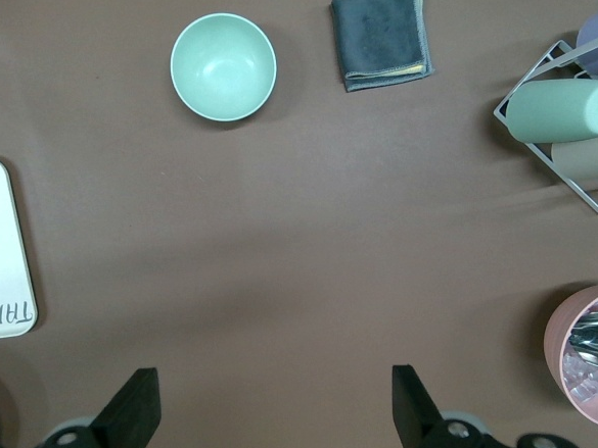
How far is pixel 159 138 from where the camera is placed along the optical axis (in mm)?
566

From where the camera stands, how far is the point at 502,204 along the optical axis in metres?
0.573

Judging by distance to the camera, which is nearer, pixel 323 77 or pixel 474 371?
pixel 323 77

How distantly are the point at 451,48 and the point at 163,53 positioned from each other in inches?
15.94

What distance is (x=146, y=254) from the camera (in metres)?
0.581

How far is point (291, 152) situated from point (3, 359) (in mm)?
535

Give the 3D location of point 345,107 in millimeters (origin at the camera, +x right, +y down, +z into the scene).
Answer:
(65, -165, 562)

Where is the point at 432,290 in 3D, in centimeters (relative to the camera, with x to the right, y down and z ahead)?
(19.9, 9.9, 58.4)

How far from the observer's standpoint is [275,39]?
554 millimetres

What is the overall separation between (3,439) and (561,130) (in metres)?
0.890

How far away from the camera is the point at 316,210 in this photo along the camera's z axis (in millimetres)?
574

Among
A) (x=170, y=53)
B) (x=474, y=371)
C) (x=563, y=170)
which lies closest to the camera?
(x=563, y=170)

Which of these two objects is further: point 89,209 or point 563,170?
point 89,209

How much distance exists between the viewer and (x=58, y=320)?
0.589 m

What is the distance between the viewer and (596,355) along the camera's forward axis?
1.735 ft

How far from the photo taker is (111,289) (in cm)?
58.5

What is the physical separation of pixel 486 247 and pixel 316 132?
301mm

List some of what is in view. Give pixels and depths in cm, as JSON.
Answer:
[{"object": "pink cup", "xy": [556, 349], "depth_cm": 51.3}]
